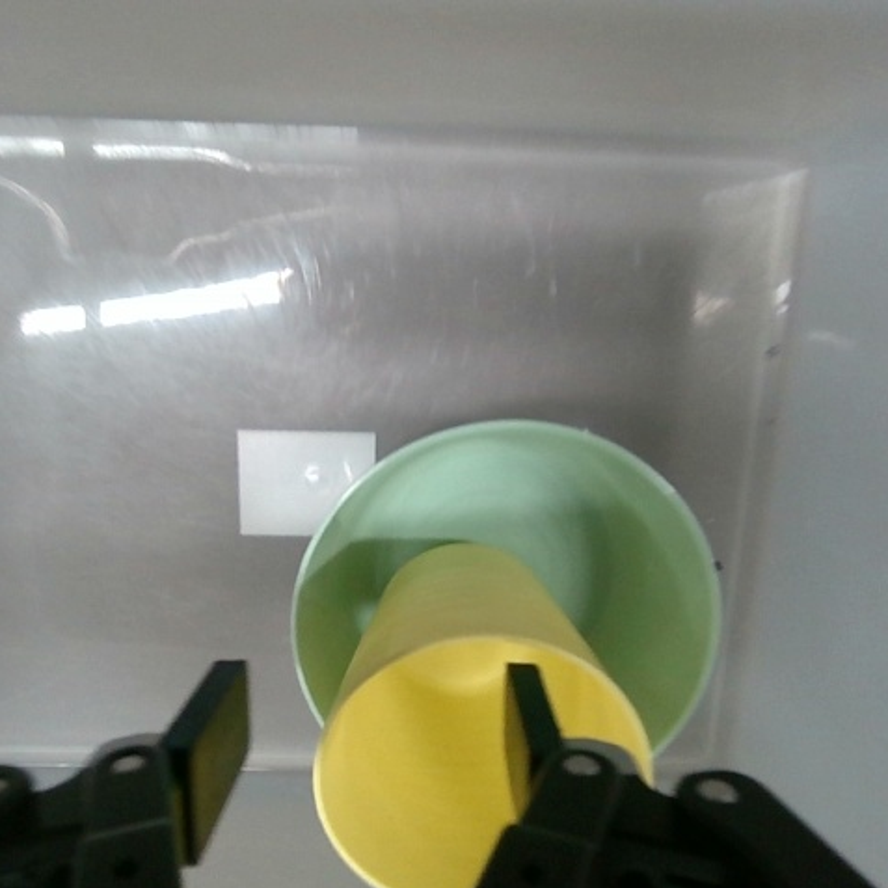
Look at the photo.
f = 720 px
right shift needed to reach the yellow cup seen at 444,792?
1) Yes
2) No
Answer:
1
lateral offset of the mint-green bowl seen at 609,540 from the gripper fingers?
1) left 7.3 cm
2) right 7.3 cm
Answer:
2
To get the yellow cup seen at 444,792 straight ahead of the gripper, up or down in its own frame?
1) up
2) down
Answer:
2
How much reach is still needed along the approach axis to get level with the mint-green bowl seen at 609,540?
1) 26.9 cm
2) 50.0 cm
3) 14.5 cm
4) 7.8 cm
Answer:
4
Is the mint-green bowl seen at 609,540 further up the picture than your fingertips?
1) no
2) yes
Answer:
2
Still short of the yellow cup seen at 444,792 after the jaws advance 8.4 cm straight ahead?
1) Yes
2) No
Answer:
2
